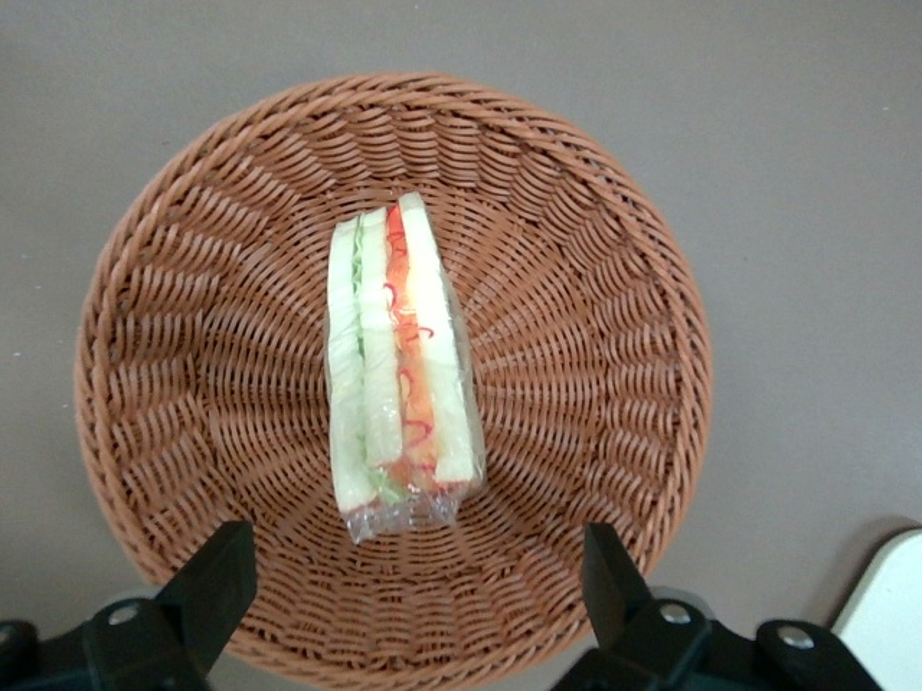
Operator: I need to know whether the basket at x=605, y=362 is less than 400 millimeters from the hand's fingertips.
Robot: Yes
